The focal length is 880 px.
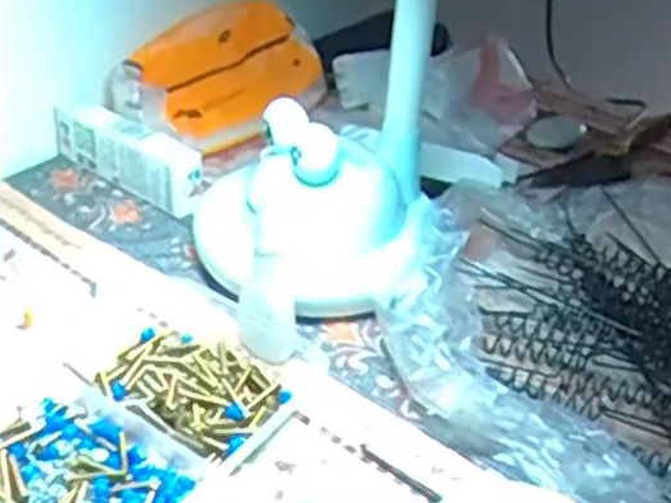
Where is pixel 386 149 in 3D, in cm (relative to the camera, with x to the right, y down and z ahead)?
(3.1, -6.2, 53.7)

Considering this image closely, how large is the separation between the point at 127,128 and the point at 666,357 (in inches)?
14.05

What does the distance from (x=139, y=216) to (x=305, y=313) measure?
0.146 metres

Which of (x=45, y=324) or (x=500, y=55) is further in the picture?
(x=500, y=55)

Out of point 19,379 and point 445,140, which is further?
point 445,140

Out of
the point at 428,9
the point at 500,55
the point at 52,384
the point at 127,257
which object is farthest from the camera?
the point at 500,55

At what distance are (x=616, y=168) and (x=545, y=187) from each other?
58 mm

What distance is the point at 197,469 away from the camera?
0.381 metres

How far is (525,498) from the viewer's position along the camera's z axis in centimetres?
36.4

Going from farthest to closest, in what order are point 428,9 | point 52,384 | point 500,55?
point 500,55 > point 428,9 > point 52,384

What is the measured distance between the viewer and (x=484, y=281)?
521mm

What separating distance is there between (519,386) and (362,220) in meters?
0.126

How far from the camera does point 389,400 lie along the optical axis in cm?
44.3

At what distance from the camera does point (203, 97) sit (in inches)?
26.53

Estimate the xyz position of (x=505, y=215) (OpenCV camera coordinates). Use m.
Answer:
(0.104, -0.022, 0.541)

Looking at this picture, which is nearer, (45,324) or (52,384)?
(52,384)

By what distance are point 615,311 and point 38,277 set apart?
0.327 metres

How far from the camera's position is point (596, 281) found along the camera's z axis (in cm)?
51.8

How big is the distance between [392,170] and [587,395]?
0.174 meters

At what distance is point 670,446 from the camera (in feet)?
1.386

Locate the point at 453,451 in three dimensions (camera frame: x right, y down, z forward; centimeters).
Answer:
(5.5, 9.4, 41.3)

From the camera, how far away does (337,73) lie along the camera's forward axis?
71.3cm

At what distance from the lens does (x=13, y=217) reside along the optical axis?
1.828ft
